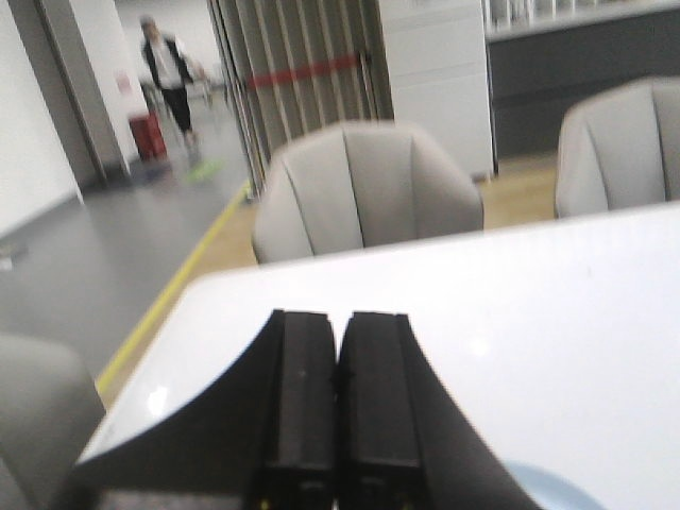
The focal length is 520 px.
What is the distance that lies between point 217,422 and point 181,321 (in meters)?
0.776

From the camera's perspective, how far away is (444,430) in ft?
0.253

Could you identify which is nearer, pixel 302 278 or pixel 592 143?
pixel 302 278

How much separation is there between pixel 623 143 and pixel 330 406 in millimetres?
1109

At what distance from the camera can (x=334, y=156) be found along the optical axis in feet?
3.829

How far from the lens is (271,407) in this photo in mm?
80

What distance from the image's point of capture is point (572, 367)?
1.821ft

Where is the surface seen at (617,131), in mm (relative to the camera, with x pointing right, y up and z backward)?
(540, 195, -1024)

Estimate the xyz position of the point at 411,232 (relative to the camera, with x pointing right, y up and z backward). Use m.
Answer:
(0.157, -0.002, -1.156)

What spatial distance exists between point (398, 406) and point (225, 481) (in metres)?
0.030

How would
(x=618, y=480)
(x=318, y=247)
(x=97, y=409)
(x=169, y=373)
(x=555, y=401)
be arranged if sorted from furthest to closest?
(x=318, y=247), (x=97, y=409), (x=169, y=373), (x=555, y=401), (x=618, y=480)

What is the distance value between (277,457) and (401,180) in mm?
1088

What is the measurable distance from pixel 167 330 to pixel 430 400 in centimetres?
76.3

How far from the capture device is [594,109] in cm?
103.2

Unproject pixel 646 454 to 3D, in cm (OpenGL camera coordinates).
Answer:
(25.7, -18.7, -44.1)

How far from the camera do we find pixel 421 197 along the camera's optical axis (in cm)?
112.6

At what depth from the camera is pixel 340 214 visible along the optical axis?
3.844ft

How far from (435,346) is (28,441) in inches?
20.59

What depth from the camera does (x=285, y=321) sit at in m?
0.107

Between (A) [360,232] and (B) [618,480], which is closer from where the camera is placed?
(B) [618,480]

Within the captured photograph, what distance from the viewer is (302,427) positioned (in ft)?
0.256

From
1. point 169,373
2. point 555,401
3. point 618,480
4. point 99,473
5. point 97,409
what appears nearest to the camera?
point 99,473

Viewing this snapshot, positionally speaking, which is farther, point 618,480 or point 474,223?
point 474,223
